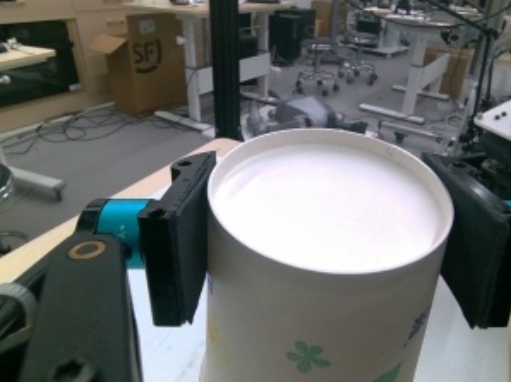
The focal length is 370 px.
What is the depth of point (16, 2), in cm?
215.1
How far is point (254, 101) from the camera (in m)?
2.40
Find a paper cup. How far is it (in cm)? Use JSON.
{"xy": [331, 218], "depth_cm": 8.8}
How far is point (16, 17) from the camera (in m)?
2.18
